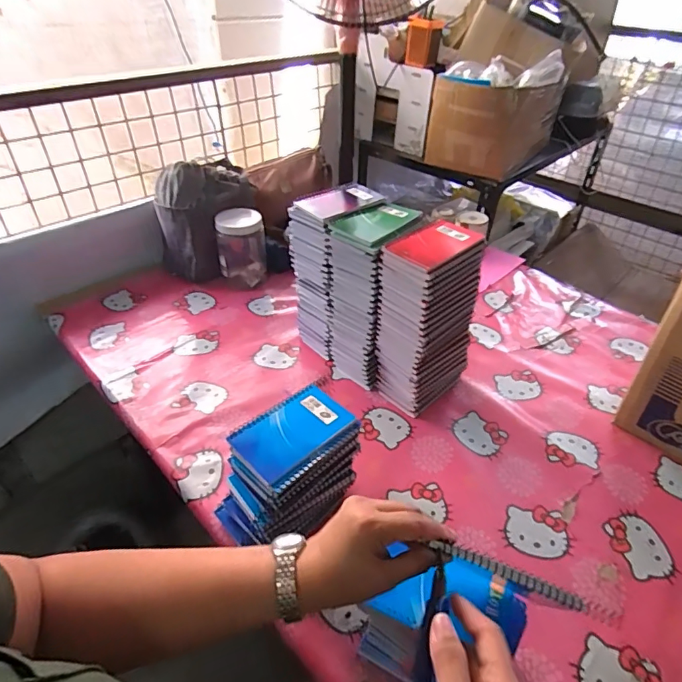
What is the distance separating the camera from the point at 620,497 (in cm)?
65.0

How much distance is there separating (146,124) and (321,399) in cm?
75.3

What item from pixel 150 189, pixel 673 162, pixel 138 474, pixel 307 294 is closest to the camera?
pixel 307 294

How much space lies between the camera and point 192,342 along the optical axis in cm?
90.4

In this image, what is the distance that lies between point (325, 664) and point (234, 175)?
0.903 meters

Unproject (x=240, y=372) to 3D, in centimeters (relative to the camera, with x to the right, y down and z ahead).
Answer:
(-17.8, 5.4, 85.1)

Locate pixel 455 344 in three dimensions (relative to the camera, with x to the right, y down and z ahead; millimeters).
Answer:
(185, 5, 745)

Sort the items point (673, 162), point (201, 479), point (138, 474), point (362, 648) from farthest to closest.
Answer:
point (673, 162) > point (138, 474) > point (201, 479) > point (362, 648)

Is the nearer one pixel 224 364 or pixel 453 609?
pixel 453 609

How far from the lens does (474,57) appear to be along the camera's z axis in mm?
1087

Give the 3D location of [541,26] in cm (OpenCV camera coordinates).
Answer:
(46.1, -72.1, 102.3)

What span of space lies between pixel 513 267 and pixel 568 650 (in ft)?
2.658

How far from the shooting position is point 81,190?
95.3 cm

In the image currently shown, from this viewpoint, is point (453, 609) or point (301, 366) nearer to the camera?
point (453, 609)

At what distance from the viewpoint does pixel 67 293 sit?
0.987 meters

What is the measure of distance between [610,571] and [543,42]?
1092 mm

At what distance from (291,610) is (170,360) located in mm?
591

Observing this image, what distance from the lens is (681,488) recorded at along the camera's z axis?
65.7 cm

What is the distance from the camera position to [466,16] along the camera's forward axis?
1167 millimetres

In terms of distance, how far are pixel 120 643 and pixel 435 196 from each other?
62.99 inches

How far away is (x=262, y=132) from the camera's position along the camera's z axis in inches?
46.58

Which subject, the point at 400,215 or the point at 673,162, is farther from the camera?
the point at 673,162

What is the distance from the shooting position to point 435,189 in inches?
67.12
